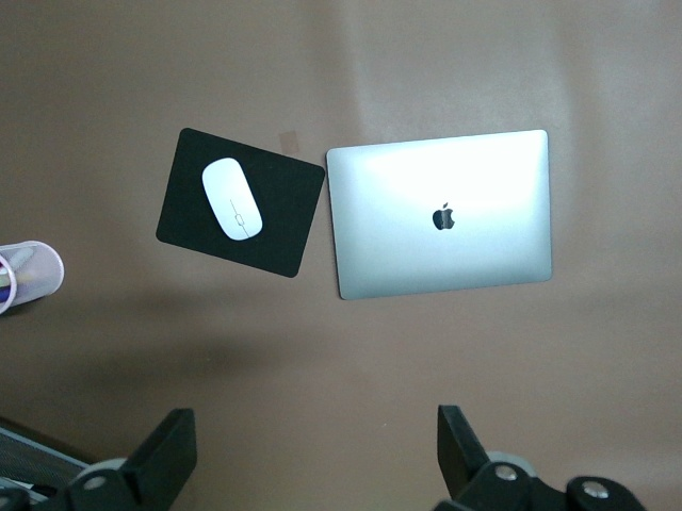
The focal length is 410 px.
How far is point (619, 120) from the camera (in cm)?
56.2
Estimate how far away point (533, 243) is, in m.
0.579
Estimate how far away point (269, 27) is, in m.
0.544
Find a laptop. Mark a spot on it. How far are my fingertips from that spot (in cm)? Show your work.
Where the fingertips would meet: at (318, 416), depth ≈ 16.4 cm
Laptop: at (443, 213), depth ≈ 57.2 cm
Ahead = object depth - fingertip depth = 57.2 - 16.4 = 40.8 cm
Right of the fingertips ≈ 14.8 cm
Down from the fingertips ≈ -12.7 cm
Straight-line distance = √(ahead² + right² + down²) = √(40.8² + 14.8² + (-12.7)²) = 45.2 cm
